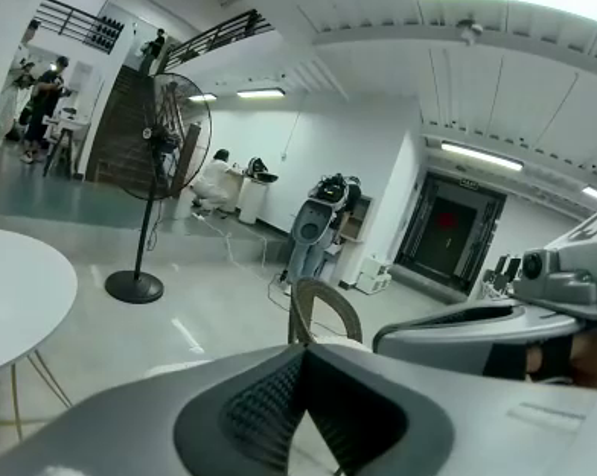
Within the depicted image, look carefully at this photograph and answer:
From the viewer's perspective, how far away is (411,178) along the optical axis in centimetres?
379.1

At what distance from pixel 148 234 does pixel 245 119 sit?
3876 millimetres

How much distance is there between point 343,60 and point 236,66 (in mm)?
1991

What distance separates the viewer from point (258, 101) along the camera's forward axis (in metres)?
4.537

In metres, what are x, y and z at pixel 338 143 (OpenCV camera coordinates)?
(0.618, -1.463, 3.344)

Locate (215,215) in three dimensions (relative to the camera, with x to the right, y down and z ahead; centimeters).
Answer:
(-135.3, -36.9, 361.2)

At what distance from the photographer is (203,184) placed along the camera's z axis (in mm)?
3634

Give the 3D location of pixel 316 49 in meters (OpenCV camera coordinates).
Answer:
(0.192, -2.239, 2.238)

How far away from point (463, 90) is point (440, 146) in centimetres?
188.1

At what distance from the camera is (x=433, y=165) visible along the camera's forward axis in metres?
4.241

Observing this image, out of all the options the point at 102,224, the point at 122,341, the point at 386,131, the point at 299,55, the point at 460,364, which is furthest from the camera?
the point at 386,131

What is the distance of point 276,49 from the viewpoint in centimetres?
259.0

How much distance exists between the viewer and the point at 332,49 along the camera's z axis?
2.191 meters

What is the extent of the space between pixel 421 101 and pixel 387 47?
1118 millimetres

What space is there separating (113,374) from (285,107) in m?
4.608

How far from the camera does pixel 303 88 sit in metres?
3.787

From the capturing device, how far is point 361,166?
10.216ft

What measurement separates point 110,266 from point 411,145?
4054 millimetres

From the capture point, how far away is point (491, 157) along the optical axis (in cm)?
248.6

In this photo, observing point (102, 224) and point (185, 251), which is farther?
point (185, 251)

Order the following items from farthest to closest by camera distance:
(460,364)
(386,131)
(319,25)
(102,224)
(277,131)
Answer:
(277,131), (386,131), (319,25), (102,224), (460,364)

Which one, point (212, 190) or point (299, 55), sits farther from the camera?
point (212, 190)

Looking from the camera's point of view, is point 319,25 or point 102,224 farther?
point 319,25
